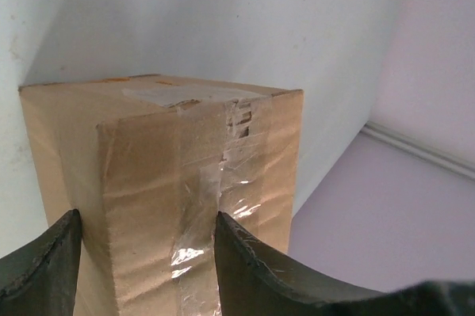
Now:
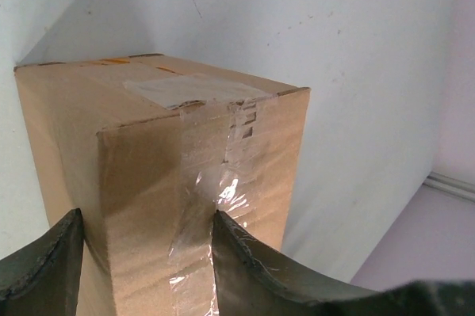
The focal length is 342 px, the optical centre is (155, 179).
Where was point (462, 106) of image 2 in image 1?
[403, 64]
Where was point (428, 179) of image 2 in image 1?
[365, 128]
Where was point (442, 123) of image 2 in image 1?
[385, 78]
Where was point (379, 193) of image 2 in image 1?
[325, 146]
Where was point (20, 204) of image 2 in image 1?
out of view
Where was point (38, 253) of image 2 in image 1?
on the gripper
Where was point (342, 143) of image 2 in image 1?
hidden
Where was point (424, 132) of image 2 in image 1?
[369, 88]
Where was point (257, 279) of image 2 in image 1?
on the gripper
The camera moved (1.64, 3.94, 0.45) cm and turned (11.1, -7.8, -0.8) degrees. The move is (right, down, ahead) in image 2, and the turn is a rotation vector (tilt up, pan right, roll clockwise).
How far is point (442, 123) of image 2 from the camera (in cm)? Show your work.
Same point in image 1: (385, 78)
Lens distortion: small
Without the rotation = (385, 78) rotated by (-11.1, 7.8, 0.8) degrees = (450, 144)
Parallax in y = 144 − 123 = 21 px
Pixels from centre = 144 − 179 = -35 px
Depth = (focal length × move down − pixels from centre × move ahead) ÷ parallax = (342 × 3.94 − (-35) × 0.45) ÷ 21 = (1347.48 − (-15.75)) ÷ 21 = 1363.23 ÷ 21 = 64.9 cm
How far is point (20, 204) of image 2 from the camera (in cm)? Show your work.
Same point in image 1: out of view, so can't triangulate
Estimated depth ≈ 21.8 cm
